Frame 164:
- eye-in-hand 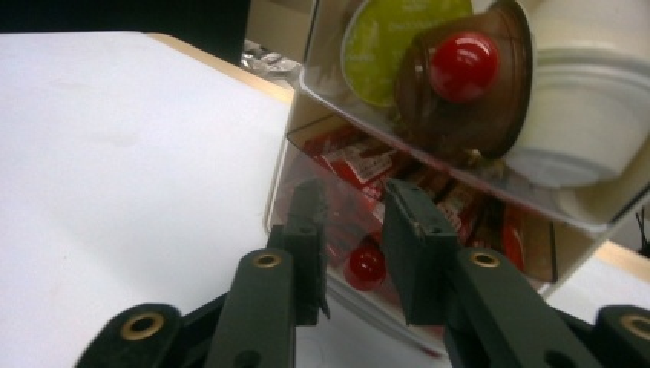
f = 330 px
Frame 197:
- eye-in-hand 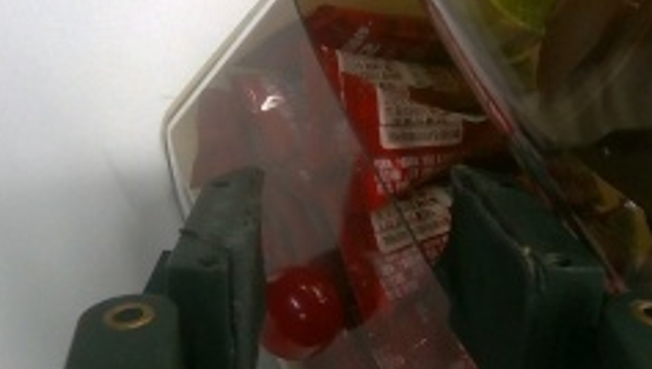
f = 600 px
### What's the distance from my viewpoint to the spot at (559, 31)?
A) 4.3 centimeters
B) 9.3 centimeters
B

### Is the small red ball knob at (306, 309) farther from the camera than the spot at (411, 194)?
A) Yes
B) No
B

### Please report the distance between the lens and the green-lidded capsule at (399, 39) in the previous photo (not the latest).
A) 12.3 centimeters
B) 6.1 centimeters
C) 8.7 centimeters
A

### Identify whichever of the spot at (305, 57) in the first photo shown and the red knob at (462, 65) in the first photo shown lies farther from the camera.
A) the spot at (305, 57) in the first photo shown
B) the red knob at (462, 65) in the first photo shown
A

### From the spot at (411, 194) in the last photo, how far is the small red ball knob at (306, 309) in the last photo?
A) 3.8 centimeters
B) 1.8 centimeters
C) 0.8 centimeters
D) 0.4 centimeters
A

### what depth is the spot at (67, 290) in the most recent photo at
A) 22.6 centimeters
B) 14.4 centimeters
B

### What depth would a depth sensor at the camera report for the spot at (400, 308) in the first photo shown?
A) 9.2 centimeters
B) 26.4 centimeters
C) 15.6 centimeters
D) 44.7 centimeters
C

